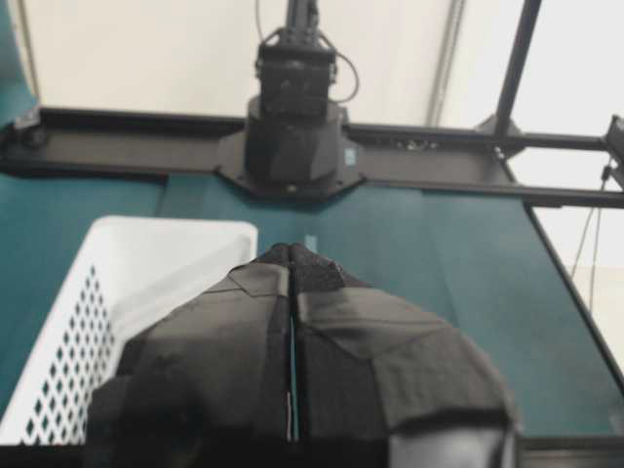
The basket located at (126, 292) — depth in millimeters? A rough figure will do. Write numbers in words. Five hundred sixty-two millimetres
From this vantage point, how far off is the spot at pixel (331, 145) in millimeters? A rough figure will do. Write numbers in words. Eight hundred fourteen millimetres
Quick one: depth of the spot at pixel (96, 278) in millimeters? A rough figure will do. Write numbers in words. Five hundred twenty-six millimetres
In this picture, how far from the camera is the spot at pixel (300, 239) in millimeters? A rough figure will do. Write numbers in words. Seven hundred twenty-four millimetres
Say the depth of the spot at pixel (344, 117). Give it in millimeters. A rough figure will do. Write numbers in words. Nine hundred forty-six millimetres
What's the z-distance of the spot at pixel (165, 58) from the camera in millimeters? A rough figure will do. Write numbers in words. One thousand five hundred twenty-four millimetres
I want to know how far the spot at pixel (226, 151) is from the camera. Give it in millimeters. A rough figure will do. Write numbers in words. Eight hundred sixty-two millimetres
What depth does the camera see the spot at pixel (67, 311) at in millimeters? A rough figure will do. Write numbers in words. Four hundred sixty-one millimetres
